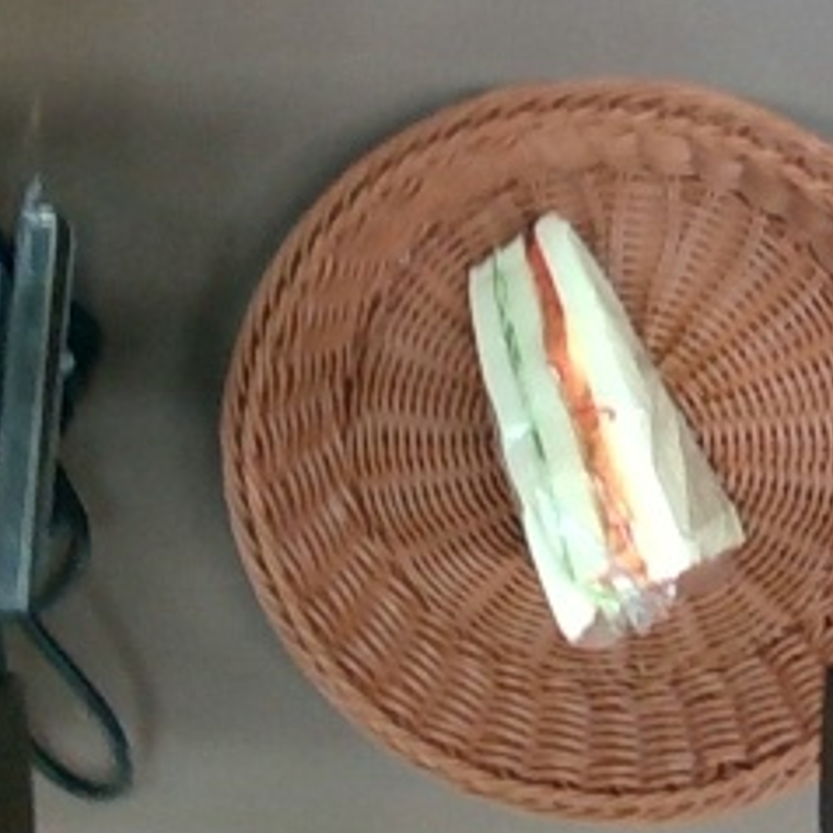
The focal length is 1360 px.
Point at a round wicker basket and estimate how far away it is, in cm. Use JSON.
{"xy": [393, 593], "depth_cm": 56.0}
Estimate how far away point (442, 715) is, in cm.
54.5
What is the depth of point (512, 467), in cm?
46.8
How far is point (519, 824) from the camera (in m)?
0.600
